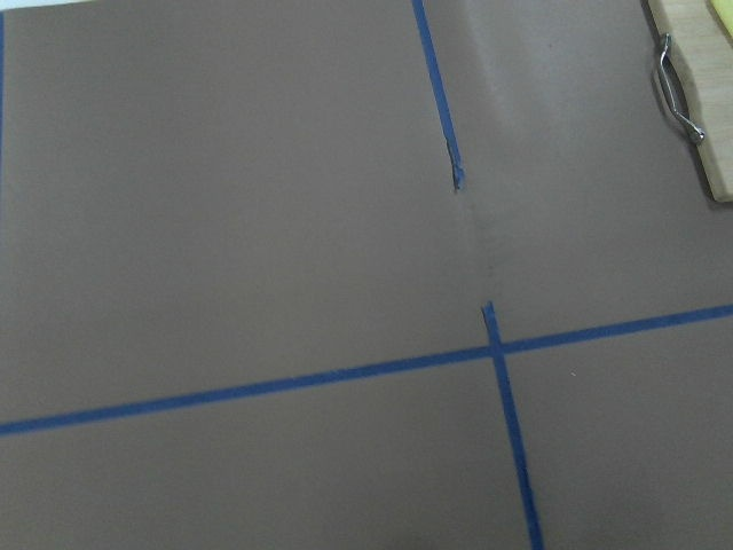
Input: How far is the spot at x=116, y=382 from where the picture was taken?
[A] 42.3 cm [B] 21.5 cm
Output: A
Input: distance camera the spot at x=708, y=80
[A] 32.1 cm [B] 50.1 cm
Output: B
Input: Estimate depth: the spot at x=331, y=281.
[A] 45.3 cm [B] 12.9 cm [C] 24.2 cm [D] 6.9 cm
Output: A
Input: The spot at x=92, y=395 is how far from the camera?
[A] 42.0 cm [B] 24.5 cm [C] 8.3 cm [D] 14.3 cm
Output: A
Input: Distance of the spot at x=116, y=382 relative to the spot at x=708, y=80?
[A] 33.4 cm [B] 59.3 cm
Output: B
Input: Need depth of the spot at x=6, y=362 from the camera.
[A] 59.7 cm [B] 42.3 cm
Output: B
